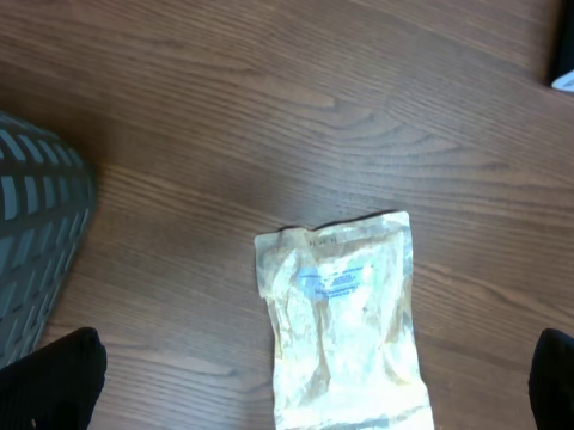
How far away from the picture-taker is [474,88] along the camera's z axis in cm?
36.9

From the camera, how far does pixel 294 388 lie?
0.381 m

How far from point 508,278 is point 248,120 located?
0.311 meters

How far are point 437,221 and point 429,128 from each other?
3.63 inches

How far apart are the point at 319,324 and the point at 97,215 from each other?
0.232 meters

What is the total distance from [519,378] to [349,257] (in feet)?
0.799

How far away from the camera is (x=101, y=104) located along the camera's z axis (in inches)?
14.04

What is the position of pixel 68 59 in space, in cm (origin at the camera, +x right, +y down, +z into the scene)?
(-19.4, -13.9, 35.1)

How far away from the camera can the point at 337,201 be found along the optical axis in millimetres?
377

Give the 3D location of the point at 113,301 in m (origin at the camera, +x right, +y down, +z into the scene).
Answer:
(-0.168, 0.084, 0.380)

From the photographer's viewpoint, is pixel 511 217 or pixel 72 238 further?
pixel 511 217

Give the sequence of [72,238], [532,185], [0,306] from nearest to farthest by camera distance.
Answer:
[0,306] → [72,238] → [532,185]

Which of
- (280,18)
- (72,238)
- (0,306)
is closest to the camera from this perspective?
(0,306)

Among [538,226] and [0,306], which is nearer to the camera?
[0,306]

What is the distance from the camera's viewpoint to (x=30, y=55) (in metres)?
0.349

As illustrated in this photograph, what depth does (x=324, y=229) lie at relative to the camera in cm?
37.9

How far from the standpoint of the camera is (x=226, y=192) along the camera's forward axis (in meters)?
0.371

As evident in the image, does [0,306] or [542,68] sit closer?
[0,306]

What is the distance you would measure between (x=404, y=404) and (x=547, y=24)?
0.401 meters

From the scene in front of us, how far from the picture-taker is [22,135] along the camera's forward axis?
0.794 ft

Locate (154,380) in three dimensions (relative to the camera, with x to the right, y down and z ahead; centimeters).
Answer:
(-13.2, 16.6, 39.2)

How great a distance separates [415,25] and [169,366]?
0.408m

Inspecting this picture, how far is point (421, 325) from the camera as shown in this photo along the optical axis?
397mm
